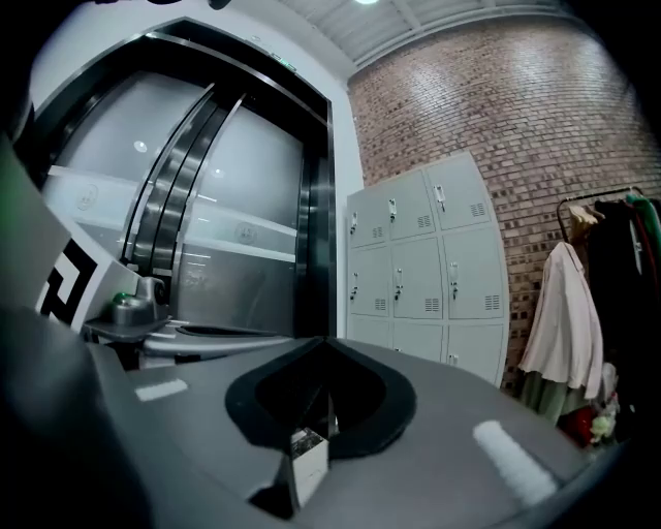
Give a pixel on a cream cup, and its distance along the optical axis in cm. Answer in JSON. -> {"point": null, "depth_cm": null}
Measure the straight-line distance from the point at (292,210) to the point at (292,260). Use cm. Answer in JSON. -> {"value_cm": 37.6}
Need depth of the lockers at (429,265) from the camera. Use cm. Answer in JSON. -> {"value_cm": 72.9}
What distance is there between the point at (435,167) and the point at (232,225)? Use cm. Answer in JSON. -> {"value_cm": 121.5}
